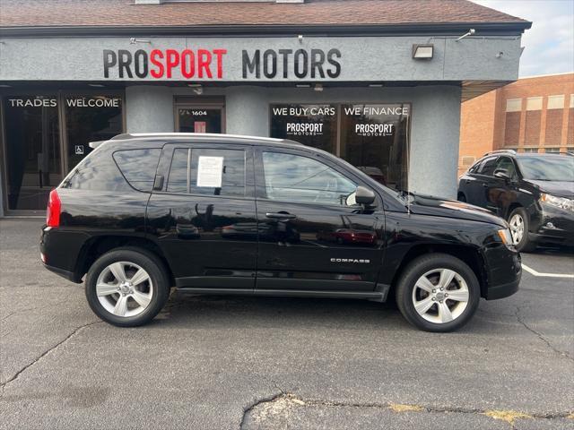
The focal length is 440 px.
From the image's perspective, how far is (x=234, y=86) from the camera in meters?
9.88

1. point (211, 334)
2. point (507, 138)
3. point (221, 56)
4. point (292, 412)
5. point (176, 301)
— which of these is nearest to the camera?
point (292, 412)

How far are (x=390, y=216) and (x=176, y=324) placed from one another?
7.88ft

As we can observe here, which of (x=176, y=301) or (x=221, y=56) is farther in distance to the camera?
(x=221, y=56)

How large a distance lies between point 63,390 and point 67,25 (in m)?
8.17

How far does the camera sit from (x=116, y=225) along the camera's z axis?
4.29 metres

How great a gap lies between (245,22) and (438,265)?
6874mm

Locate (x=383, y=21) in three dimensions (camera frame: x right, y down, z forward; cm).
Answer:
(198, -398, 906)

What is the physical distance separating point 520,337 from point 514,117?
172 ft

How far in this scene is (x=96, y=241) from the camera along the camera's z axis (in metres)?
4.45

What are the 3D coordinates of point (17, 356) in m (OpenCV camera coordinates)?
(-2.28, 1.20, 3.73)

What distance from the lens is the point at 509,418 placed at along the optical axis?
2947 mm

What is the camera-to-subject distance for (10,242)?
321 inches

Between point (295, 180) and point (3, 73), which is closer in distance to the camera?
point (295, 180)

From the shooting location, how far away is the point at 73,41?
910cm

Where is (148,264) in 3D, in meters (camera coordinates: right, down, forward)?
(-1.35, 0.49, 4.31)

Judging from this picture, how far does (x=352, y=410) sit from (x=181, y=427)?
1141 millimetres

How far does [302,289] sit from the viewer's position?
4.39m

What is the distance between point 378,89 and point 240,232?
7.08 meters

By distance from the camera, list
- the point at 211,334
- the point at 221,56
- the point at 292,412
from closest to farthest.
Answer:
the point at 292,412, the point at 211,334, the point at 221,56

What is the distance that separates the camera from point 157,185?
172 inches

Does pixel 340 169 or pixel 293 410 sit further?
pixel 340 169

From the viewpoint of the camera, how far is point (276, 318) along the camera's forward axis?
4.69 m
